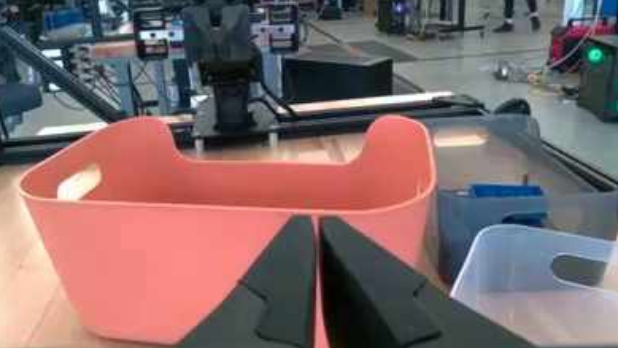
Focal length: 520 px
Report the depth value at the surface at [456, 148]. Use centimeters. 54.9 centimeters or so.
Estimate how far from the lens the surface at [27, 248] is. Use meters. Approximately 0.484 meters.
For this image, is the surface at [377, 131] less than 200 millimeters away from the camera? No.
